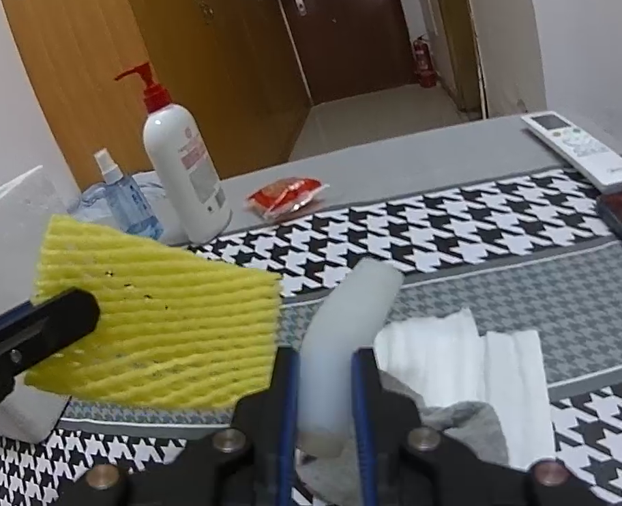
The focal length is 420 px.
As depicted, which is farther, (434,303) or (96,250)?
(434,303)

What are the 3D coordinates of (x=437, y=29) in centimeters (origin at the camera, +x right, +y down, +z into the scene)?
(92.3, -165.4, 267.1)

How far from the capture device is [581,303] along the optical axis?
22.1cm

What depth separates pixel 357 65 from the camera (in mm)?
3550

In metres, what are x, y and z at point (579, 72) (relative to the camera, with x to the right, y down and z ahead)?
(0.838, -0.567, 1.025)

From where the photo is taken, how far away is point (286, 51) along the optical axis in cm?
329.2

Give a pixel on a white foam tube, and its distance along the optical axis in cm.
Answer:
(337,354), 12.0 cm

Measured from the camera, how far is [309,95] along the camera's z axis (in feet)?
12.30

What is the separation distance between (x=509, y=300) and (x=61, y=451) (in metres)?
0.33

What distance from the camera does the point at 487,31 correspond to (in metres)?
1.51

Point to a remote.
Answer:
(583,149)

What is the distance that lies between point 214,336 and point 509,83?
166.8 centimetres

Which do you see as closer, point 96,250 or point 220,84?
point 96,250

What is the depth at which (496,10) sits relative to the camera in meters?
1.29

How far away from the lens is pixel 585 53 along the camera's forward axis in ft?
3.23

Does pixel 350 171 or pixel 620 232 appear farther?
pixel 350 171

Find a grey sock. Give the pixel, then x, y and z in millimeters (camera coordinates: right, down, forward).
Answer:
(467, 426), at (67, 74, 159)

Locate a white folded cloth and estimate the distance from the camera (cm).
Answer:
(467,354), 21.6 cm

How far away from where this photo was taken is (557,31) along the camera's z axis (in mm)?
969

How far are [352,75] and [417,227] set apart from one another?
3656 millimetres
